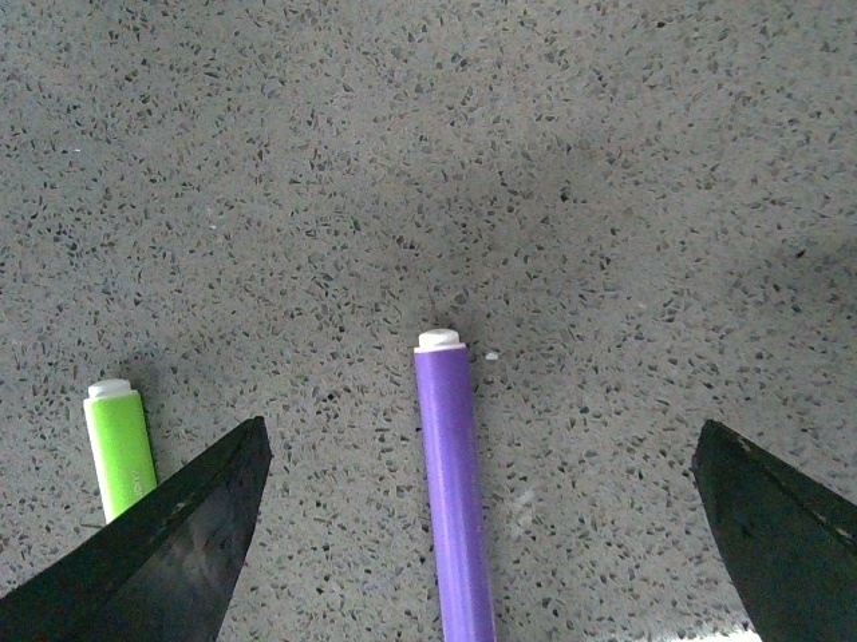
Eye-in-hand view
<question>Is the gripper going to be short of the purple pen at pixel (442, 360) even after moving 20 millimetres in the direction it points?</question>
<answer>Yep.</answer>
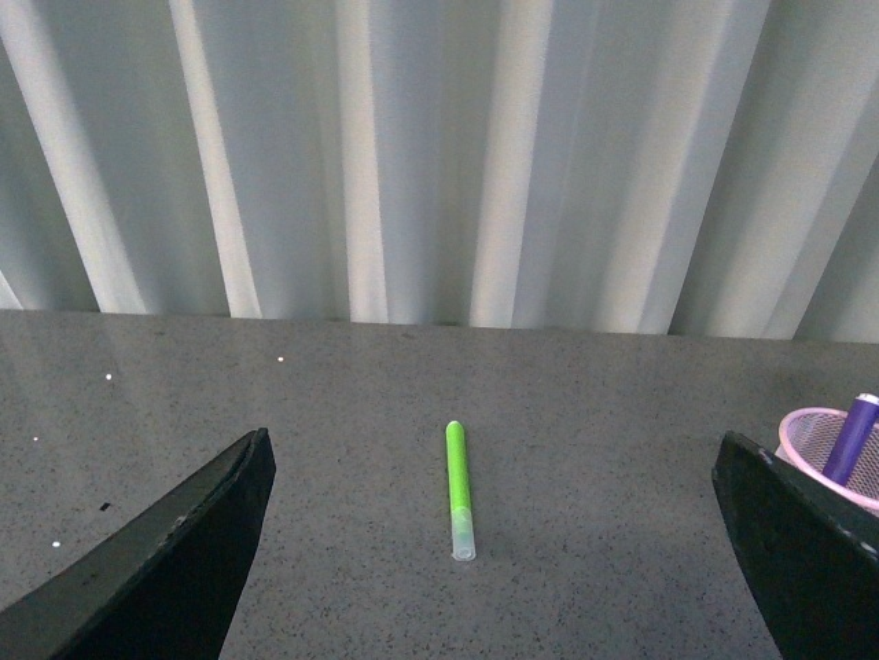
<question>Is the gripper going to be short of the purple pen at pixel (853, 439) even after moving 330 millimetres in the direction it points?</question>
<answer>Nope.</answer>
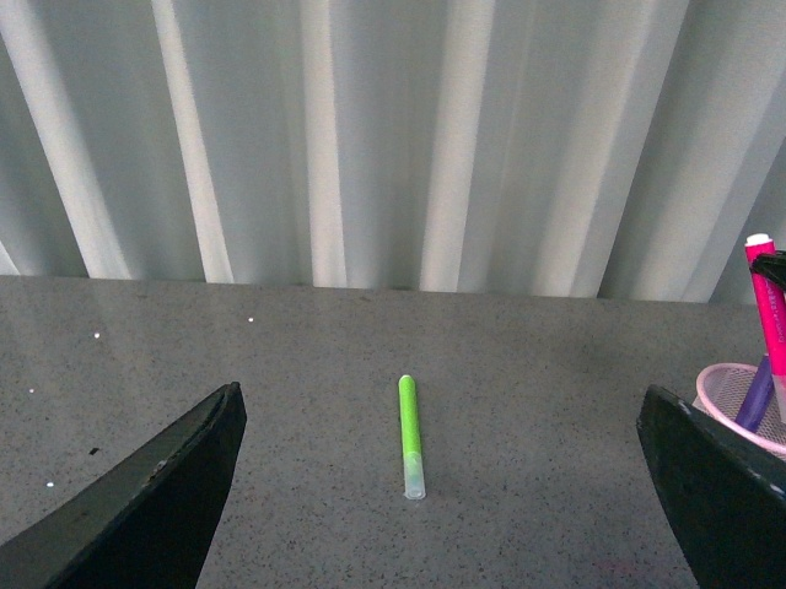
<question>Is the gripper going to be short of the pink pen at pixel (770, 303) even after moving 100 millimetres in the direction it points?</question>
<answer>Yep.</answer>
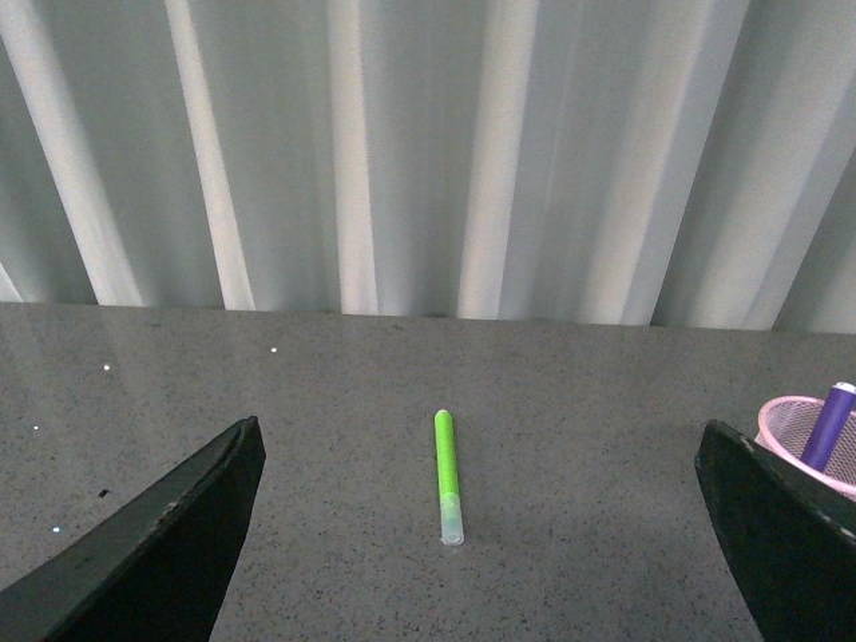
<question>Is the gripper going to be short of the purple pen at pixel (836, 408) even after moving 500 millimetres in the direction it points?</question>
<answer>Nope.</answer>
